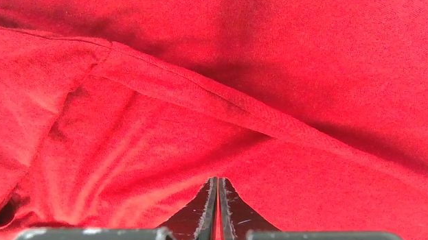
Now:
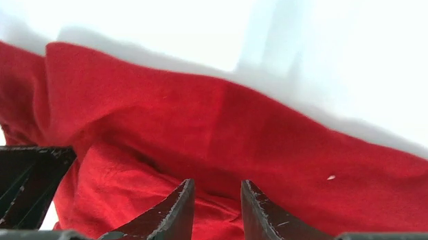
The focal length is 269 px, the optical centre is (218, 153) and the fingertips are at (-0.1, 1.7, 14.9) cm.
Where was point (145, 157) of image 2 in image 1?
[5, 19]
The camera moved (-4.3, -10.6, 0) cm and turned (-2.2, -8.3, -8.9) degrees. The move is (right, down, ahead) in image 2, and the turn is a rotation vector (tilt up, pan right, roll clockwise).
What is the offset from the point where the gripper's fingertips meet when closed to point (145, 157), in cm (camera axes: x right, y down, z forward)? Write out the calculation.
Same point in image 1: (5, 19)
Lens distortion: small
Corrected for the turn = (5, 19) rotated by (2.2, 8.3, 8.9) degrees = (80, -8)
Disparity in y = -8 - 157 = -165 px
Pixels from centre = -8 - 153 = -161 px
Depth = (focal length * move down - pixels from centre * move ahead) / disparity = (269 * (-10.6) - (-161) * 0) / (-165) = (-2851.4 - 0) / (-165) = -2851.4 / (-165) = 17.3 cm
Right of the camera = (x - centre x) * depth / focal length = (145 - 218) * 17.3 / 269 = -4.7 cm
Down from the camera = (y - centre y) * depth / focal length = (157 - 153) * 17.3 / 269 = 0.3 cm
From the fingertips = (right, down, depth) - fingertips = (-4.7, 0.3, 17.3) - (-0.1, 1.7, 14.9) = (-4.6, -1.4, 2.4) cm
Between the fingers? no
